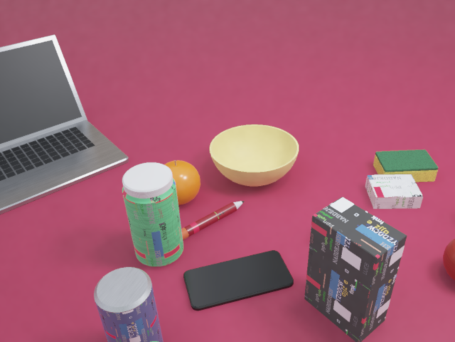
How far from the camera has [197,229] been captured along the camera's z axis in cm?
75.4

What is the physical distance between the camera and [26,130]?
101.8 centimetres

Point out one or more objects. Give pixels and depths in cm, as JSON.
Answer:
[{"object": "jar", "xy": [153, 214], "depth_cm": 63.6}, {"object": "can", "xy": [128, 306], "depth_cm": 49.4}]

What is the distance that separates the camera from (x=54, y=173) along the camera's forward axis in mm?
904

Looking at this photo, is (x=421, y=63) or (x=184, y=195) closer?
(x=184, y=195)

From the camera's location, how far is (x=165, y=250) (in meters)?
0.681

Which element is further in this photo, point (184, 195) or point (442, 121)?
point (442, 121)

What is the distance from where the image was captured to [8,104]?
0.996 metres

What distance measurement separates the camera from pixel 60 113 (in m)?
1.056

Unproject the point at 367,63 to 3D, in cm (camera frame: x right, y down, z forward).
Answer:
(42.0, -32.0, 134.0)

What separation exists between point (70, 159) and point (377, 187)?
2.037 ft

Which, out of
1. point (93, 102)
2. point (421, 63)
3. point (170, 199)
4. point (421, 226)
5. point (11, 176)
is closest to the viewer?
point (170, 199)

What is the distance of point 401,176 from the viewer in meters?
0.828

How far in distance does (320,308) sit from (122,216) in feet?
1.255

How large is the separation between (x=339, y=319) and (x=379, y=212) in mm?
261

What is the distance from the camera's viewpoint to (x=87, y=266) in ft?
2.325

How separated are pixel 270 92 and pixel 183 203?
51.5 centimetres

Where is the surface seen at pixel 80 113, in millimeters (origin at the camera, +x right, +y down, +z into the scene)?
(-354, -138, 1081)
